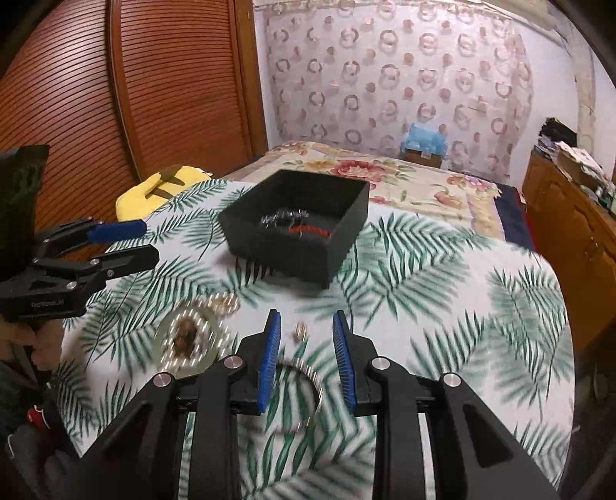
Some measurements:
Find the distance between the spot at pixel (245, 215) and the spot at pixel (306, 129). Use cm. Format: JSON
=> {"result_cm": 210.7}
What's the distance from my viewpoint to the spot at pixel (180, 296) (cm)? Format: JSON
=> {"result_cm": 23.3}
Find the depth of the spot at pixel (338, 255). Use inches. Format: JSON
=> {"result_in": 8.9}
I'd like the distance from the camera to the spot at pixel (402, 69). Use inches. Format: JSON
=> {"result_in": 51.3}
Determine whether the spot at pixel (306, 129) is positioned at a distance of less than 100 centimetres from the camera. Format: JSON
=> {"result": false}
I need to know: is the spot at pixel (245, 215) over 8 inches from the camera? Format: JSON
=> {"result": true}
